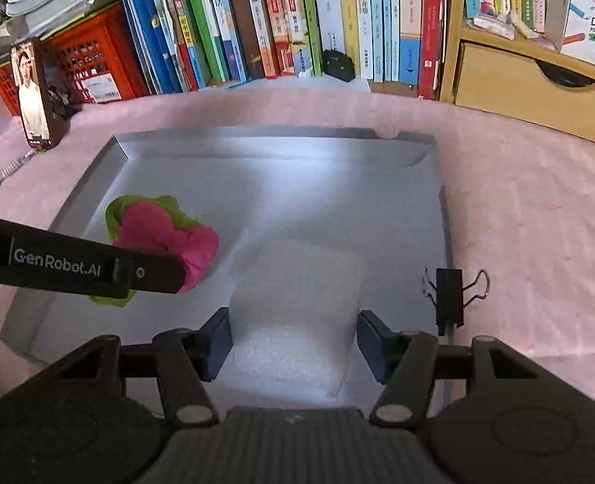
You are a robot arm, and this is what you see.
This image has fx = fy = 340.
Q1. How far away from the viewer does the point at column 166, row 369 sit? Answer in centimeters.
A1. 7.3 cm

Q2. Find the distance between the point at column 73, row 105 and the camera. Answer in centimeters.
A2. 40.0 cm

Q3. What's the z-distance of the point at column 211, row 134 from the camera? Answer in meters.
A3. 0.279 m

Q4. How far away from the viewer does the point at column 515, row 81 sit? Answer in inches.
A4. 10.1 in

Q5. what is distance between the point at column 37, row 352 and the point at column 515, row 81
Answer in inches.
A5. 19.0 in

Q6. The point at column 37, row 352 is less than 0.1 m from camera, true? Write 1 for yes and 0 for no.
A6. 0

